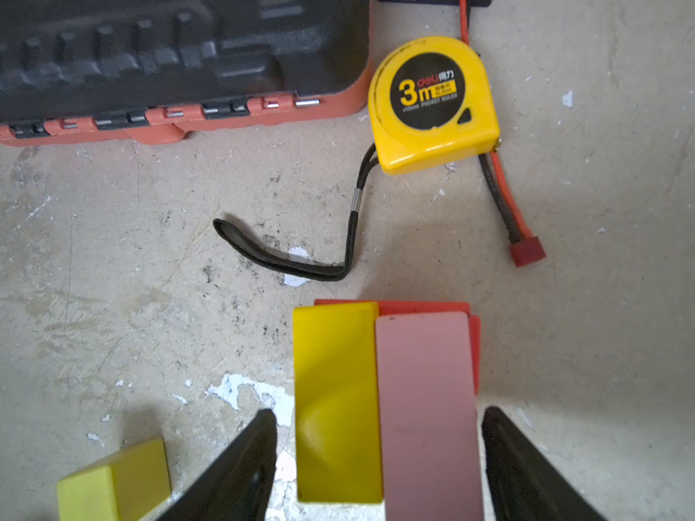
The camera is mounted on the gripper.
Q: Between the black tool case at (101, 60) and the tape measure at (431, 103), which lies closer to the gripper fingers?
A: the tape measure
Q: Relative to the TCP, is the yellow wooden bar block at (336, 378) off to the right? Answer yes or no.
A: no
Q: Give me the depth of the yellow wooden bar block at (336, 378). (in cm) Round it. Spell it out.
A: ten centimetres
